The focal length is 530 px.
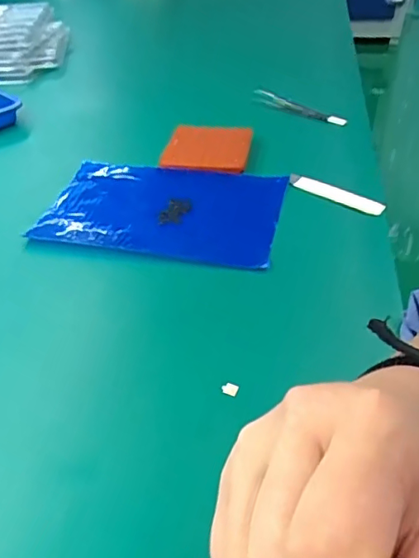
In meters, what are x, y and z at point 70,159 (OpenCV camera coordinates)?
(-0.164, -0.141, 0.630)

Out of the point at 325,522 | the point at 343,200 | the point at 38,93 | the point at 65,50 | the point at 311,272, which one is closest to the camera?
the point at 325,522

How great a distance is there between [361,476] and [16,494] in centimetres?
24.3

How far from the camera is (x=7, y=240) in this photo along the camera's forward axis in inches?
19.28

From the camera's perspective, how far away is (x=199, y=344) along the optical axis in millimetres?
371

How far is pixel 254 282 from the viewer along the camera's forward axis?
42.7 cm

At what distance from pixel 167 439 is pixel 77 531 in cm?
7.2

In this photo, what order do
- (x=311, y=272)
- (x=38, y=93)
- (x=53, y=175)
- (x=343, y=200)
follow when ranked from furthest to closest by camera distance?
(x=38, y=93)
(x=53, y=175)
(x=343, y=200)
(x=311, y=272)

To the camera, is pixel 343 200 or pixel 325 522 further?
pixel 343 200

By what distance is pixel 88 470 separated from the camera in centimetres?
30.2

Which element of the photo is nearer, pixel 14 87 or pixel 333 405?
pixel 333 405

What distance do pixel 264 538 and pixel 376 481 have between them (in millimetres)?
30

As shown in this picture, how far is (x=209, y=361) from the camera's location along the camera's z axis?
1.168 feet

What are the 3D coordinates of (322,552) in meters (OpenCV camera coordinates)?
(0.023, 0.056, 0.105)

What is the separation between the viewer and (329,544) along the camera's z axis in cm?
10.5

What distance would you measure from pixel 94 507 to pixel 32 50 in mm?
734

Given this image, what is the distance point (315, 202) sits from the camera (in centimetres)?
51.1

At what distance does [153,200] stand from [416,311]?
27.5 cm

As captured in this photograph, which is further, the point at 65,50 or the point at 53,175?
the point at 65,50

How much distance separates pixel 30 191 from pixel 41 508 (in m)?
0.383

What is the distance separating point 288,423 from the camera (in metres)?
0.140

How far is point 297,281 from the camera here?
428 mm

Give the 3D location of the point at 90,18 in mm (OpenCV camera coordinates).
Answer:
(-332, -726, 1505)
